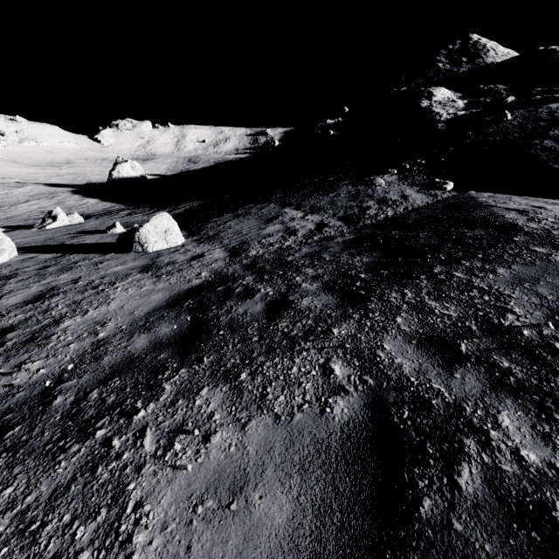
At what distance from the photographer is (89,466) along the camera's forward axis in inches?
77.5

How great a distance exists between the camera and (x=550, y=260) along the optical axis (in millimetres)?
3957

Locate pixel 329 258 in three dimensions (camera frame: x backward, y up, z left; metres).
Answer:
(-5.73, 0.42, -1.03)

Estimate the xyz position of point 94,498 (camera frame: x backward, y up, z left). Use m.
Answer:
(-1.78, -1.39, 1.17)

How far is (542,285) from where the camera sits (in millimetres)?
3396

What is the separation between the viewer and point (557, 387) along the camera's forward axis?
208 centimetres

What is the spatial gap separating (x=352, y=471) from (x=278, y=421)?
613 millimetres

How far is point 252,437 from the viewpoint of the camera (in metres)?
2.04

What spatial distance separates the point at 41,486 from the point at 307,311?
2.80 m

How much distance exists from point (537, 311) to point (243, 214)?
10508mm

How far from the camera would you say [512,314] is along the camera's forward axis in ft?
9.70

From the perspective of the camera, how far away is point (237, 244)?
7.97 metres

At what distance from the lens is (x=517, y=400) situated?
2.04m

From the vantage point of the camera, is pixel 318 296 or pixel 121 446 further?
pixel 318 296

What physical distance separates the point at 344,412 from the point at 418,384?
0.68 m

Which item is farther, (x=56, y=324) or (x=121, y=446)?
(x=56, y=324)

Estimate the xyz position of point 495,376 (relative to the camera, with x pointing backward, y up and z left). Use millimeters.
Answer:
(-2248, -783, -1739)

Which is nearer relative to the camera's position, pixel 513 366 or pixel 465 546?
pixel 465 546

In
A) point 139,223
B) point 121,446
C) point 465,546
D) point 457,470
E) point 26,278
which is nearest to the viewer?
point 465,546

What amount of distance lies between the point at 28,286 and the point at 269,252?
17.5 feet

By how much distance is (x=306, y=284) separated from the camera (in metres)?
4.51

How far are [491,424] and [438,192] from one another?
11268mm

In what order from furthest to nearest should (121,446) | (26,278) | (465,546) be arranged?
(26,278)
(121,446)
(465,546)
